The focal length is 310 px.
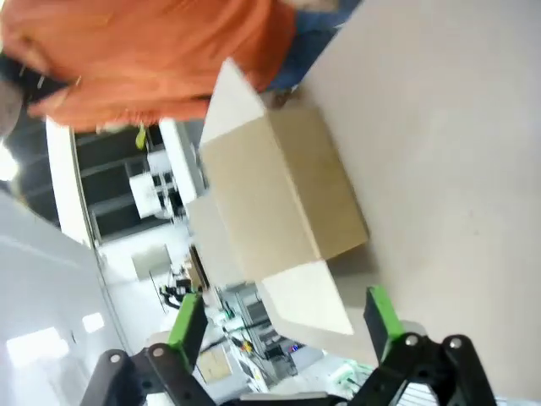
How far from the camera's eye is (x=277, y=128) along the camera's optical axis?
1.532ft

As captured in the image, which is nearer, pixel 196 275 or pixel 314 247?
pixel 314 247

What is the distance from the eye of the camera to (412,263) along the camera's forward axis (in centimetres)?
41.8

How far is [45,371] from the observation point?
6.372 feet

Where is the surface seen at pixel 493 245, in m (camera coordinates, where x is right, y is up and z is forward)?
(0.255, -0.040, 0.287)

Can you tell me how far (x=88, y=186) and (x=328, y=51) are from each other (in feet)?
21.013

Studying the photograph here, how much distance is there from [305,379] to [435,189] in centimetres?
82.3

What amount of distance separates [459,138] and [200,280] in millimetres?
2507

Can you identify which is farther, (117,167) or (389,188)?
(117,167)

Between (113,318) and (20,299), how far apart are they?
3.224 meters

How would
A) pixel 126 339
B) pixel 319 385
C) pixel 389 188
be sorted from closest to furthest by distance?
1. pixel 389 188
2. pixel 319 385
3. pixel 126 339

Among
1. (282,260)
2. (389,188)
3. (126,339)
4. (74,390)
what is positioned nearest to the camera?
(389,188)

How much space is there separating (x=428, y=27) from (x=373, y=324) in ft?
1.084

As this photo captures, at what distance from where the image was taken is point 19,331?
185.3 cm

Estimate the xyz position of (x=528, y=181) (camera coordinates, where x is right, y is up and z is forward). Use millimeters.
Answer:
(258, 30, 230)

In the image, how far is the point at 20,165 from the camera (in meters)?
4.875

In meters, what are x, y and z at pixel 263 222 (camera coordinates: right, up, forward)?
(-0.014, -0.020, 0.528)

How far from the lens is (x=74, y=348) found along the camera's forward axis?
2.845 m

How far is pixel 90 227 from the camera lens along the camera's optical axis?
535.9cm

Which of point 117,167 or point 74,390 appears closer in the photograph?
point 74,390

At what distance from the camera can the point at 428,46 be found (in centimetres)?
28.7

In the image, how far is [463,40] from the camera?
0.244 metres

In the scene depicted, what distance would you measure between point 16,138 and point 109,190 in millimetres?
2633
